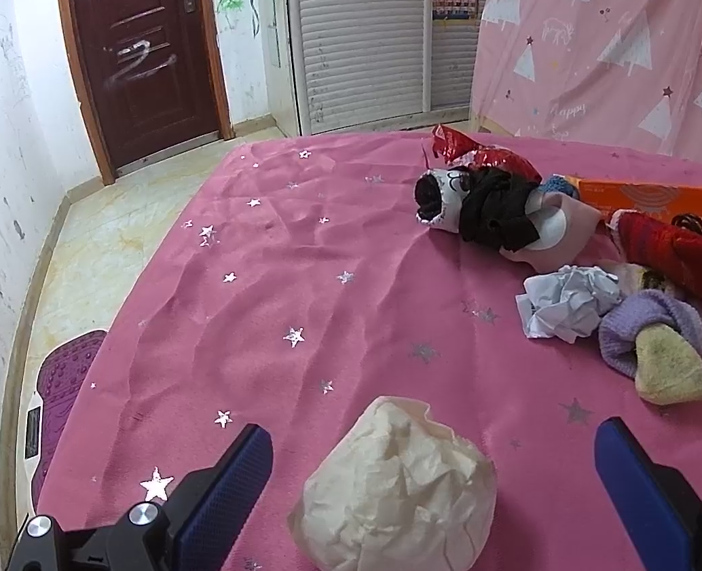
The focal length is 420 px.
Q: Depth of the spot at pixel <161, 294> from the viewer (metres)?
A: That's 0.215 metres.
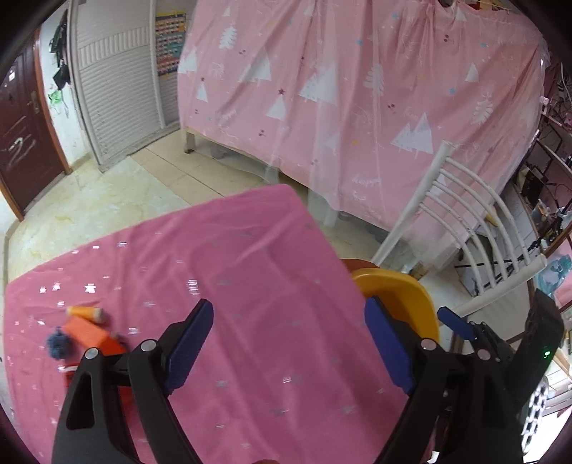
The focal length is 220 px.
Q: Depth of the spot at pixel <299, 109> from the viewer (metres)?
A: That's 0.953 metres.
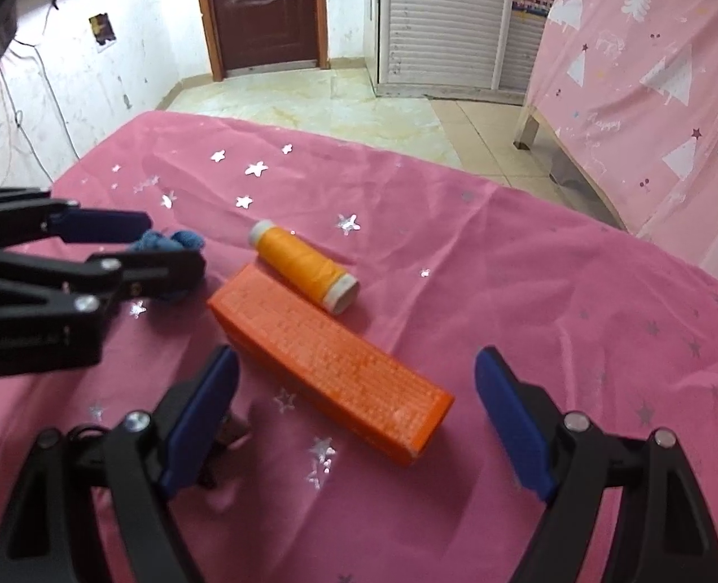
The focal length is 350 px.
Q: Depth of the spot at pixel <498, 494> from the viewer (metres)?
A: That's 0.104 metres.
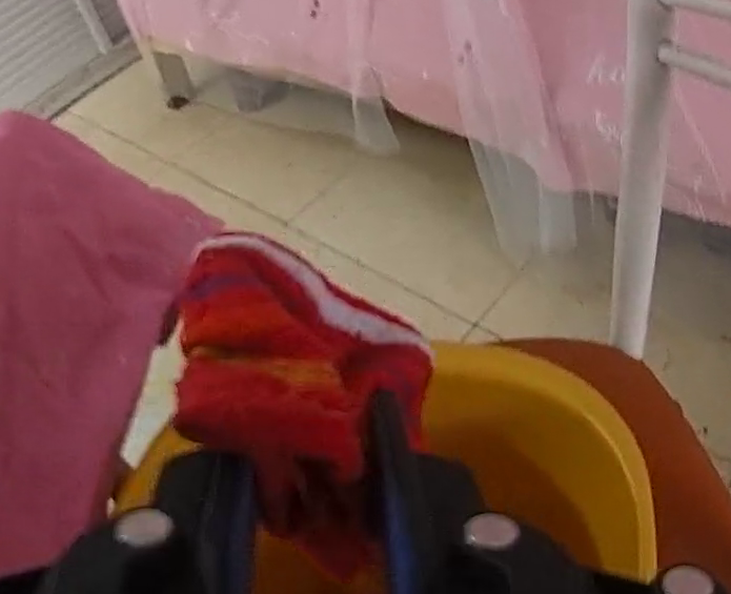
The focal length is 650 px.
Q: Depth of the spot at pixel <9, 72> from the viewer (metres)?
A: That's 1.916 metres.
